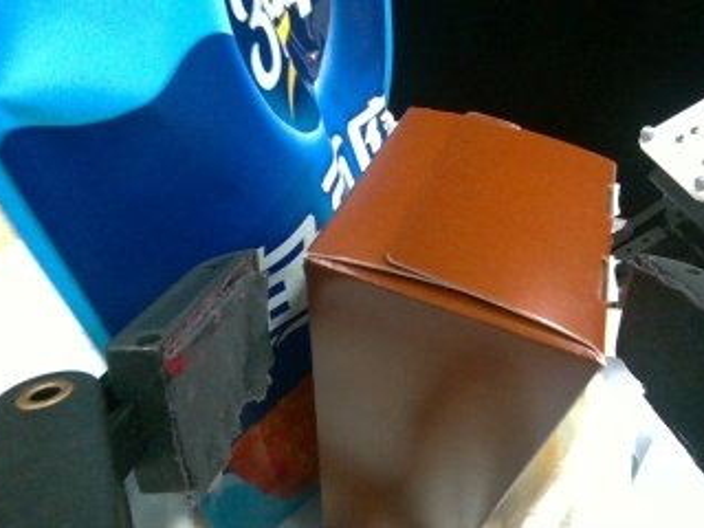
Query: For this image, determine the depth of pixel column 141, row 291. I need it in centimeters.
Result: The depth is 8.2 centimeters.
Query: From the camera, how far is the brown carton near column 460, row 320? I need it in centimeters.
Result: Depth: 8.5 centimeters.
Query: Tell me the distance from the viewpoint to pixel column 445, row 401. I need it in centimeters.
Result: 10.1 centimeters or so.
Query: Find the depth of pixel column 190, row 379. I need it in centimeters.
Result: Pixel column 190, row 379 sits about 7.0 centimeters away.
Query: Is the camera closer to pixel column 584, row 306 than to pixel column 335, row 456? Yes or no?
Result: Yes.
